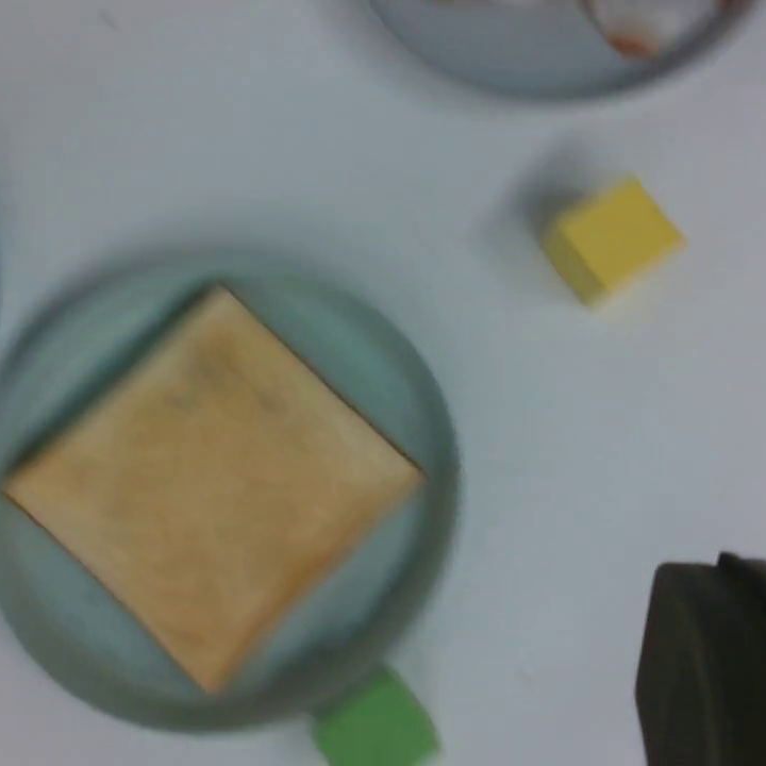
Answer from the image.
[request] When swapping the green cube at (376, 729) and the yellow cube at (611, 238), which object travels toward the right of the frame: the green cube at (376, 729) or the yellow cube at (611, 238)?
[reply] the green cube
[request] From the camera, which is not to the left of the other, the green cube at (376, 729) or the yellow cube at (611, 238)?
[reply] the yellow cube
